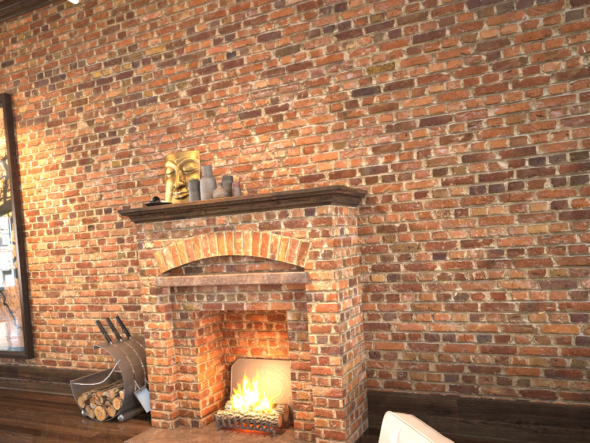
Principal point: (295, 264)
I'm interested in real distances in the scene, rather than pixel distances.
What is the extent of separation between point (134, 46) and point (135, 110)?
1.99 feet

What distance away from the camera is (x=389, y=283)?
400 cm

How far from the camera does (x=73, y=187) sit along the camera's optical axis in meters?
5.43

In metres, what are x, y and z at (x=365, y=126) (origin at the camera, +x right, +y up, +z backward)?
(0.55, 1.09, -3.99)

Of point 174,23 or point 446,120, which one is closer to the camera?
point 446,120

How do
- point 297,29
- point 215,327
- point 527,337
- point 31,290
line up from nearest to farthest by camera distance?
1. point 527,337
2. point 297,29
3. point 215,327
4. point 31,290

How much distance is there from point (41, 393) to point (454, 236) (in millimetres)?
4843

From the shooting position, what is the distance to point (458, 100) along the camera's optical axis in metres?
3.68

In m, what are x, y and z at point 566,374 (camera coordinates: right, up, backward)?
(1.86, -0.75, -3.50)

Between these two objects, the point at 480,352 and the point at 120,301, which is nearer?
the point at 480,352

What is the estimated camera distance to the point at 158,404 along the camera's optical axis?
14.5 ft

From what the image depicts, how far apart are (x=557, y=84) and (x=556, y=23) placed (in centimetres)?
39

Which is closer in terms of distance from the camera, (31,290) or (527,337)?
(527,337)

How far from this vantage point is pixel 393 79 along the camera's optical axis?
153 inches

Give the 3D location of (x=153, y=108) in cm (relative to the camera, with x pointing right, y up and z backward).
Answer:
(-135, 150, -489)

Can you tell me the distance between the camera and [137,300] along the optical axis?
16.9 ft

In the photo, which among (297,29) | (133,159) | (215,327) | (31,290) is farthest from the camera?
(31,290)

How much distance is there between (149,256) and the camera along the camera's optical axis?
4.34 m

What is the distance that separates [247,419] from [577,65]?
3.45 meters

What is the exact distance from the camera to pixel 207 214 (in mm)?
4026

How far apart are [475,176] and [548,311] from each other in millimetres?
1067

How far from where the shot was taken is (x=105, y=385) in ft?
17.1

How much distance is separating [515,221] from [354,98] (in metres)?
1.54
